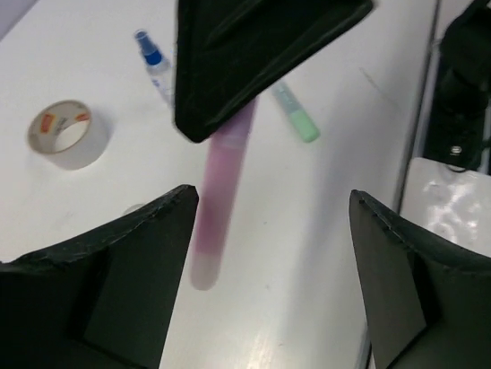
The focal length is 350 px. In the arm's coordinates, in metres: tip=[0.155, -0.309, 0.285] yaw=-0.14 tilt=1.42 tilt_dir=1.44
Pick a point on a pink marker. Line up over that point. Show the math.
Pink marker: at (228, 144)
Going straight down, the gripper lands at: (293, 299)
Gap right in the image ≈ -0.015 m
Gap up in the image ≈ 0.014 m
Image right, in the arm's axes = (cos(yaw), sin(yaw)) = (cos(-0.14), sin(-0.14)) = (0.990, -0.140)
Image up, in the arm's axes = (-sin(yaw), cos(yaw)) = (0.140, 0.990)
Move = gap right × image right + gap up × image up = -0.015 × (0.990, -0.140) + 0.014 × (0.140, 0.990) = (-0.013, 0.016) m
Goal = tip + move = (0.155, -0.309) + (-0.013, 0.016) = (0.142, -0.293) m
Distance to move = √((-0.013)² + 0.016²) = 0.021 m
Lined up already (within 0.02 m)? 0.021 ≥ 0.02, so no
